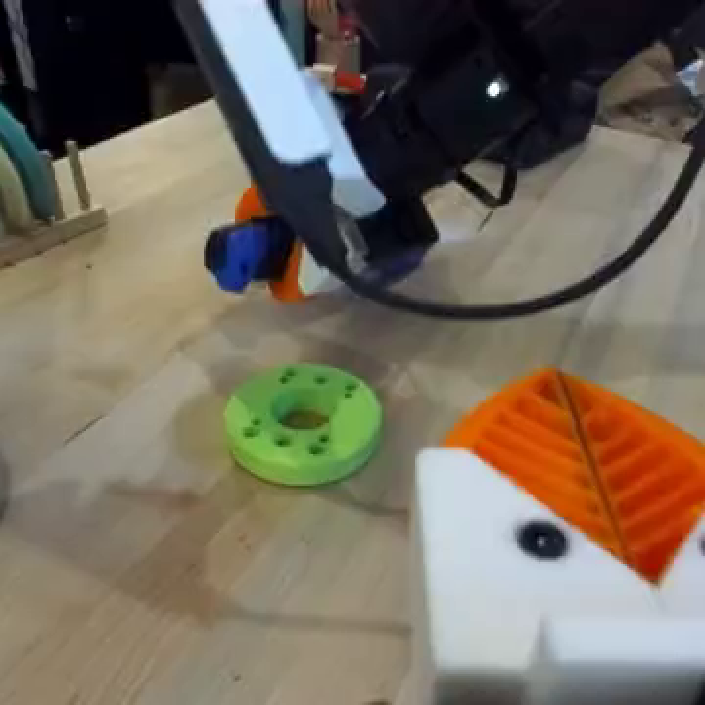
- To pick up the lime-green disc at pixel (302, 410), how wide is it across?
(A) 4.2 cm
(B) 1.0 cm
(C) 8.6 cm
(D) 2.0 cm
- (C) 8.6 cm
